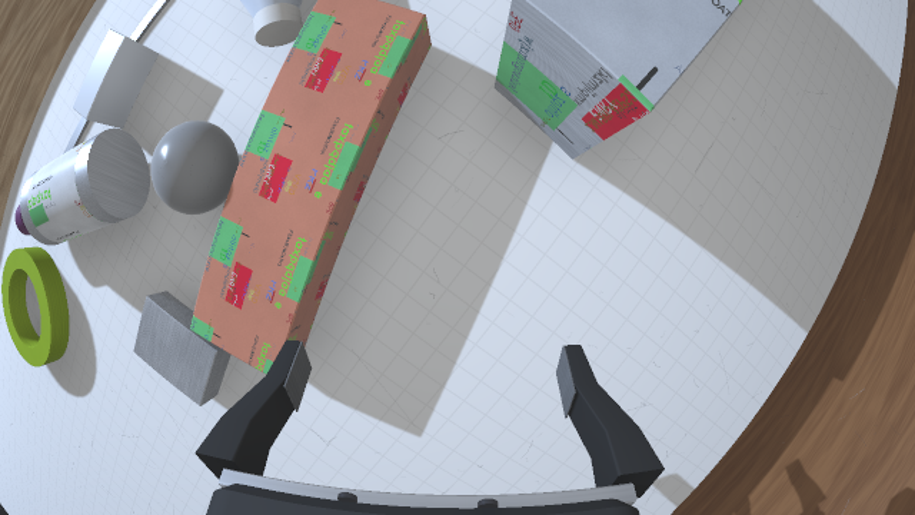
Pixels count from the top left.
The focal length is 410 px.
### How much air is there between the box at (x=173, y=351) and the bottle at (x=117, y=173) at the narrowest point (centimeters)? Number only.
5.4

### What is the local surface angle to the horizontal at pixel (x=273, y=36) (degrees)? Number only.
90

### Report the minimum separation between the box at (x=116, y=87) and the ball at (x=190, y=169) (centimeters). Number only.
8.5

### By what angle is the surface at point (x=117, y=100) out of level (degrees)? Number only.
90

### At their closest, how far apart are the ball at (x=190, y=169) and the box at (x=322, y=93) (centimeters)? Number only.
1.0

